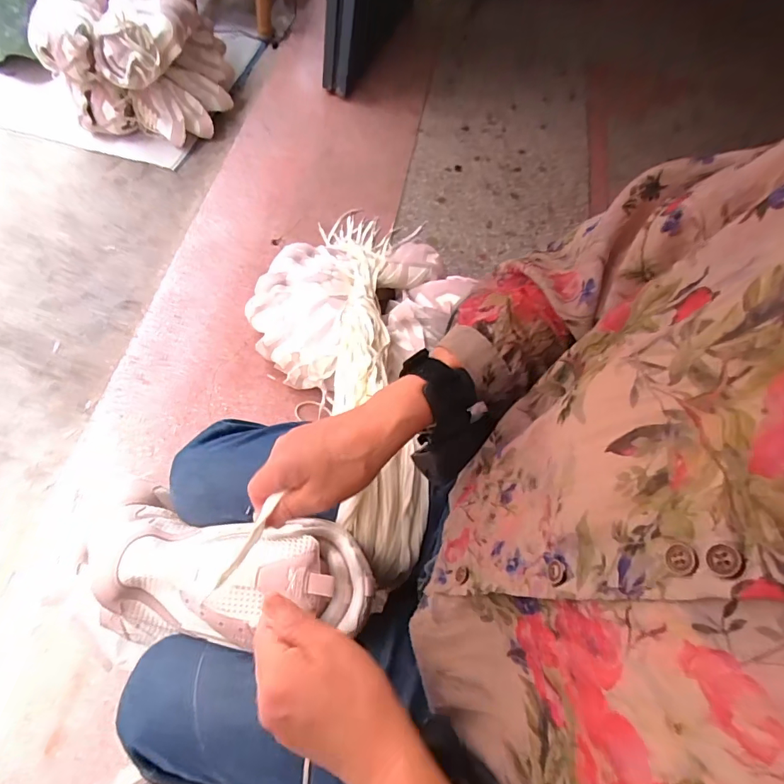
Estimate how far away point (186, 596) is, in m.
0.339
